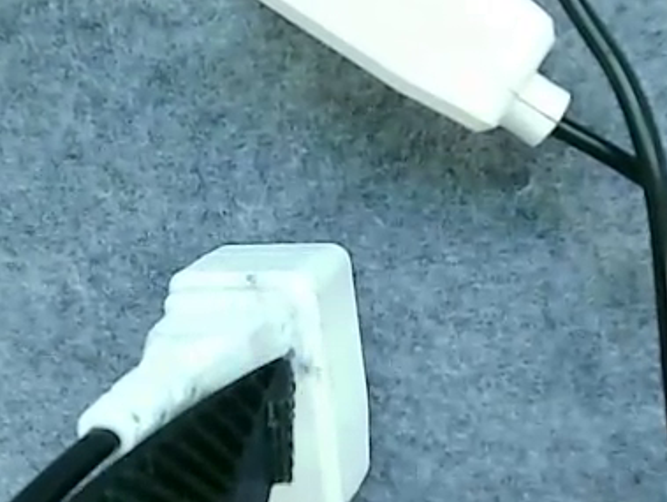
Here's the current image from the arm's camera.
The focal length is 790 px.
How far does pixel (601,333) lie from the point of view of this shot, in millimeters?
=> Looking through the camera, pixel (601,333) is about 145 mm away.
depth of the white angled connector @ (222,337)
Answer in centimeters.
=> Seen from the camera, the white angled connector @ (222,337) lies at a depth of 12.2 cm.
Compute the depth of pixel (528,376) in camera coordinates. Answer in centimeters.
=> In camera coordinates, pixel (528,376) has a depth of 15.0 cm.
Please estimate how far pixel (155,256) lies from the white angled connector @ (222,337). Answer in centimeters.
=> Measured in 3D, the distance from pixel (155,256) to the white angled connector @ (222,337) is 4.0 cm.
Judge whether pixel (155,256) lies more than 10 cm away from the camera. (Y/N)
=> Y
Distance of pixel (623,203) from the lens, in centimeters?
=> Along the camera's viewing axis, pixel (623,203) is 13.8 cm out.
